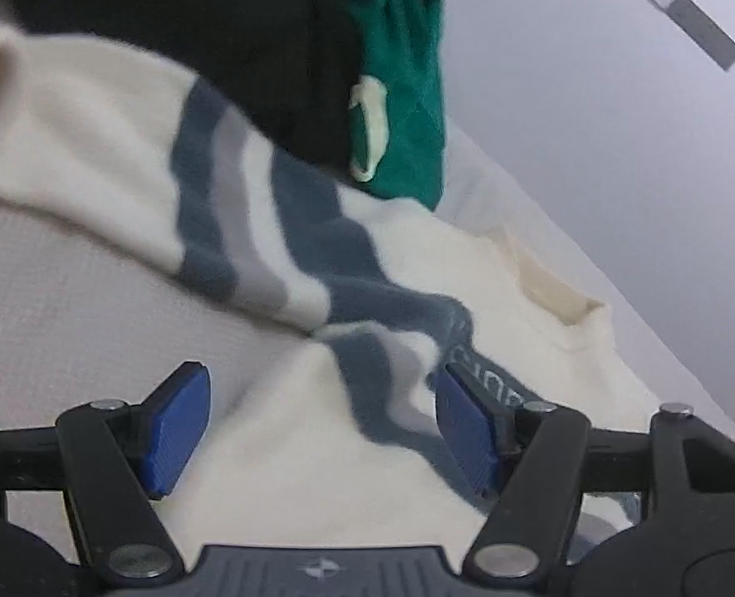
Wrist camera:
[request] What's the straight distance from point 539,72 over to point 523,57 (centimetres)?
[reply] 6.6 cm.
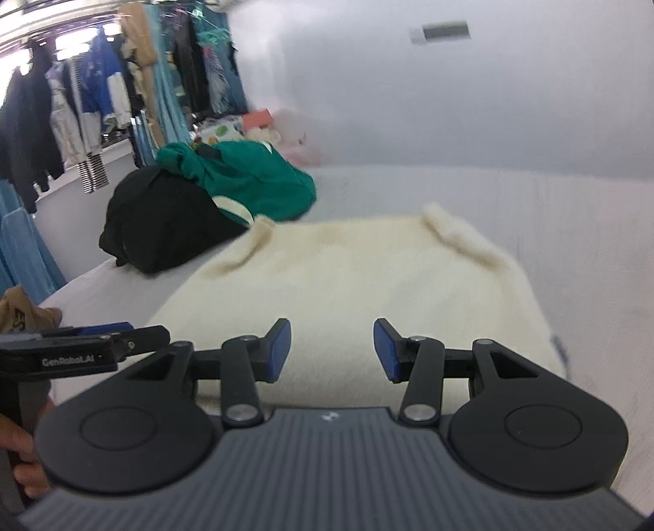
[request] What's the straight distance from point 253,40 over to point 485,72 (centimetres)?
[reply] 171.8 cm.
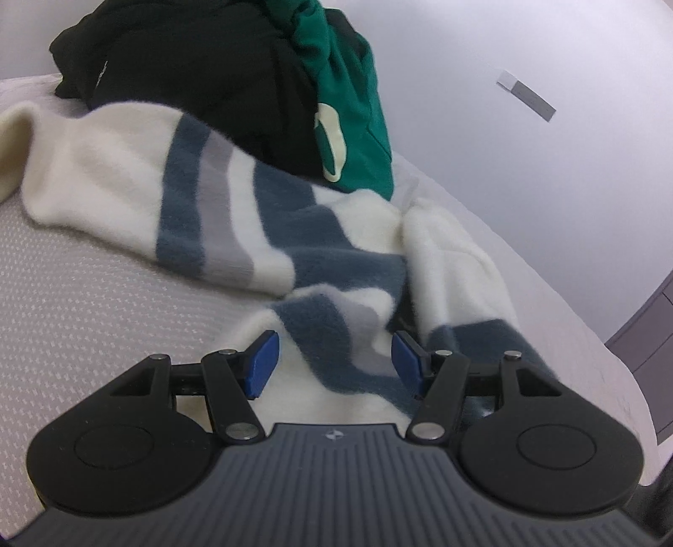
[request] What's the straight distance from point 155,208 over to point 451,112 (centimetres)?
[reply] 164.7 cm.
